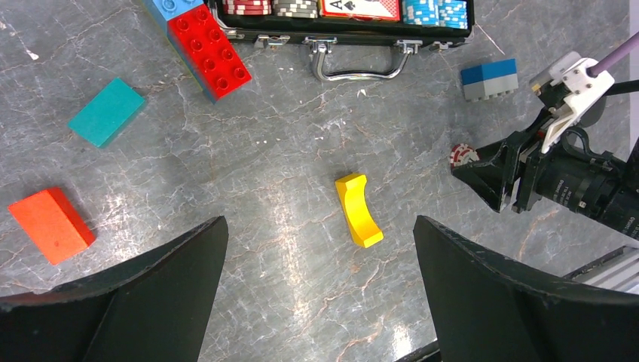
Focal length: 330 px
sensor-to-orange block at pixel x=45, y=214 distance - 9.1 inches
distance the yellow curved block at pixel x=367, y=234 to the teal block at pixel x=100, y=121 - 10.3 inches
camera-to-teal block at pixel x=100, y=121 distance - 9.5 inches
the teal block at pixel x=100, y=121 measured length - 2.0 inches
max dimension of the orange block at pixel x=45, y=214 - 2.0 inches
